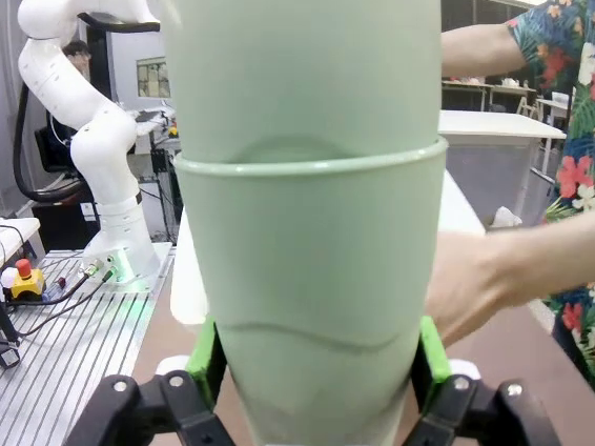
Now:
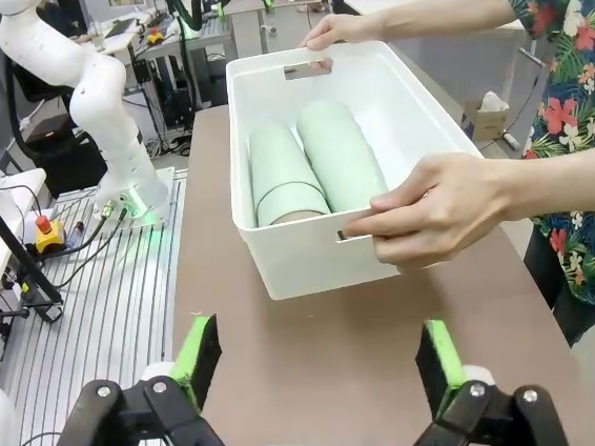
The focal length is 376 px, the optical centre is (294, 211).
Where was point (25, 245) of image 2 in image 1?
[1, 287]
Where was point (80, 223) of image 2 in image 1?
[62, 279]
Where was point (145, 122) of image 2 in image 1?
[155, 214]
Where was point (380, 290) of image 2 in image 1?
hidden
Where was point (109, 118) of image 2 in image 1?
[108, 165]
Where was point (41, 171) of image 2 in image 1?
[36, 221]
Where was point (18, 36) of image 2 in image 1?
[38, 61]
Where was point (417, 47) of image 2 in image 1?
hidden
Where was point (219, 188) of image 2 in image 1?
hidden
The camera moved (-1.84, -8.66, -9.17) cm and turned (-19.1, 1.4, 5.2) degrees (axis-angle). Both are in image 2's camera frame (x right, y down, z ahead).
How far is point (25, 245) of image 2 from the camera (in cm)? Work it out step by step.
In image 1: (1, 287)
Lens distortion: too large to triangulate
Depth ≈ 90.1 cm
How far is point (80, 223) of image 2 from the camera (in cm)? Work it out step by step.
In image 1: (62, 279)
Lens distortion: too large to triangulate
Depth ≈ 94.9 cm
